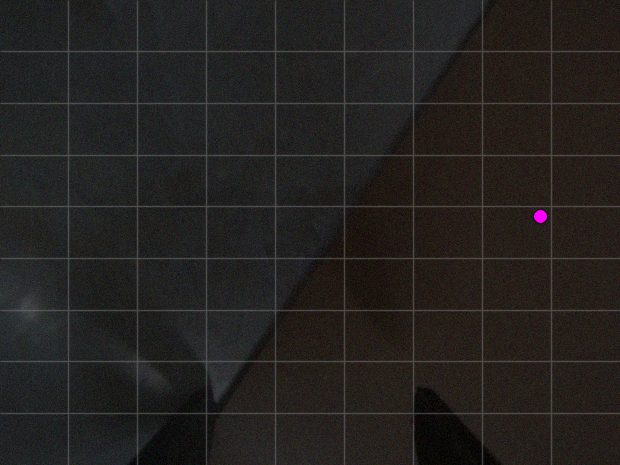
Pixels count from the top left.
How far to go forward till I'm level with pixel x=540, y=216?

About 0.053 metres

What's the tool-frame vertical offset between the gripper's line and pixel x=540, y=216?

0.032 metres up

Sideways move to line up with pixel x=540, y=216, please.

0.092 metres to the right

